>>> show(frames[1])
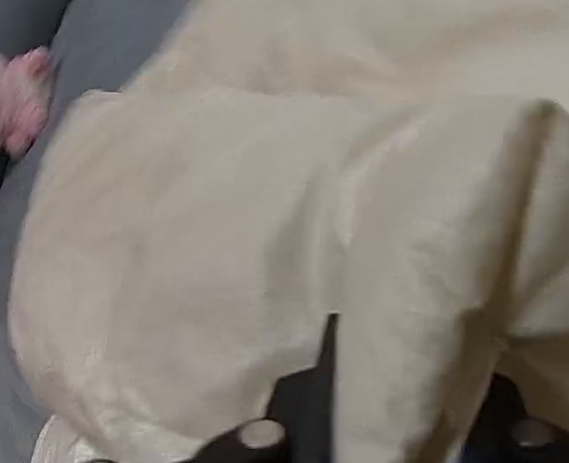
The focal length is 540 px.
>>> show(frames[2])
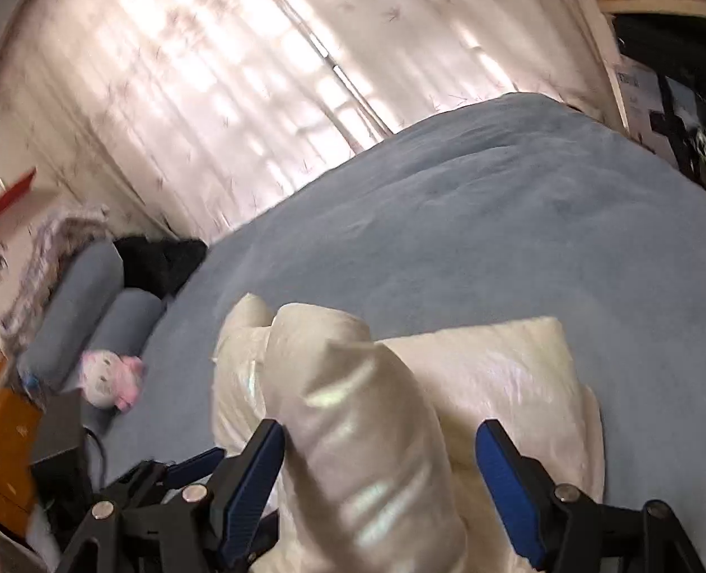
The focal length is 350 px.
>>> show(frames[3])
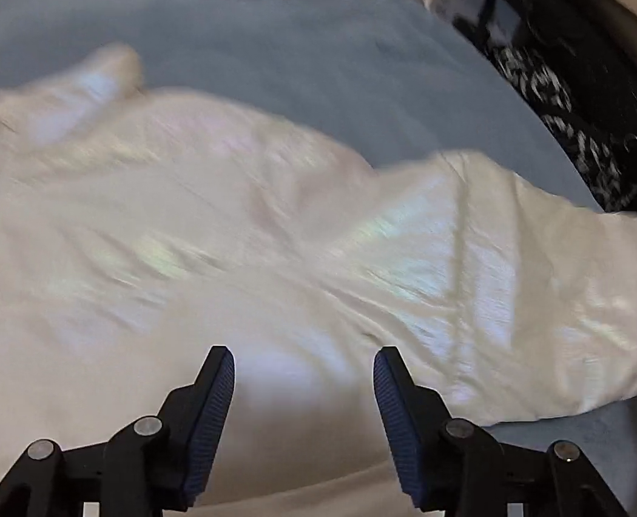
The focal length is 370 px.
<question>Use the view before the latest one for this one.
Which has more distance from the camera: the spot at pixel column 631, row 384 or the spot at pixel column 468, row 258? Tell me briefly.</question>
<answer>the spot at pixel column 468, row 258</answer>
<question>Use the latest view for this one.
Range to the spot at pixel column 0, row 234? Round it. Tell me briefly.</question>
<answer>It's about 7 in away.</answer>
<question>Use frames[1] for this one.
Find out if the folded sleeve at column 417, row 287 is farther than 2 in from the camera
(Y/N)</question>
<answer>Y</answer>
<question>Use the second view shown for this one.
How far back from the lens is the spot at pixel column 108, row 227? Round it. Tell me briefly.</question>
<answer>Approximately 41 in.</answer>
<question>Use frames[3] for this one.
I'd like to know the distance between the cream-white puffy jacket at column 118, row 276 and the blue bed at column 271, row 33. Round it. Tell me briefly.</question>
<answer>About 15 in apart.</answer>
